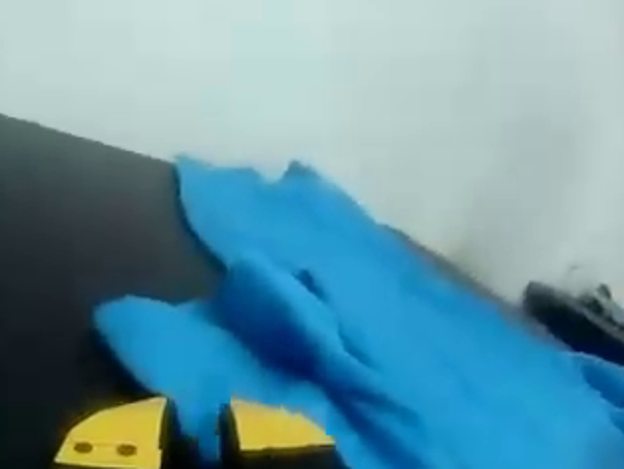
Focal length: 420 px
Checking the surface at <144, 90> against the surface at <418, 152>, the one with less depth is the surface at <144, 90>.
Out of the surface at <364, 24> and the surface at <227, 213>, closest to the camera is the surface at <227, 213>.
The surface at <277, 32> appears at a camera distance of 53 cm.
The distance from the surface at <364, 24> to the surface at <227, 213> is 39 cm.
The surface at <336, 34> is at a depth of 57 cm.
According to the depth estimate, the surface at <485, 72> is 73 cm from the camera.
